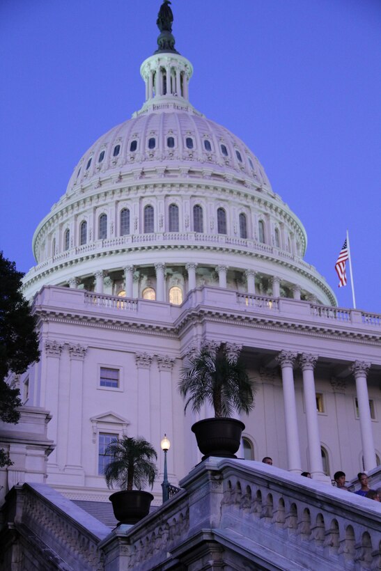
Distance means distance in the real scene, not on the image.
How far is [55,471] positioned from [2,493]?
22950mm

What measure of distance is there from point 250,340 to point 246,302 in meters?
2.96

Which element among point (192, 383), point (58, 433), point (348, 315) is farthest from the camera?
point (348, 315)

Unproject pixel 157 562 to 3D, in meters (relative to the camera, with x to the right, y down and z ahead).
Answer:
(-0.58, 4.82, 16.47)

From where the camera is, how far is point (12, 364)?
94.5ft

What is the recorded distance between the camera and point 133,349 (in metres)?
55.2

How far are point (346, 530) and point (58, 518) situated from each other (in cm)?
1223

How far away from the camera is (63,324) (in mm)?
53594

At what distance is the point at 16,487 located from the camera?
84.7 feet

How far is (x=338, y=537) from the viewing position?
460 inches

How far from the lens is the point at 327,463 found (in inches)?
2259

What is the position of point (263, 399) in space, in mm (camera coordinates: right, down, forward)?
(4383, 6825, 56875)

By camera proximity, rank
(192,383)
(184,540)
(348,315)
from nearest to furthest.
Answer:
(184,540)
(192,383)
(348,315)

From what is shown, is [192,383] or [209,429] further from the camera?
[192,383]

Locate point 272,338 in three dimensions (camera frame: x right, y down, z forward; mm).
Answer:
(4823, 3127, 55688)

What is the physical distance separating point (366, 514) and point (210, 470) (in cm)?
435

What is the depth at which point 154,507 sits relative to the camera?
123 ft

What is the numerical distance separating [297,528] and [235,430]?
3.24 m

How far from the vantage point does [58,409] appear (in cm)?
5106

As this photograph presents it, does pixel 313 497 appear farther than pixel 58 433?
No

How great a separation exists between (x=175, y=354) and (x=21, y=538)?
105 ft

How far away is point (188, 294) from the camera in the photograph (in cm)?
5716

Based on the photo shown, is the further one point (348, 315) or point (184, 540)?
point (348, 315)
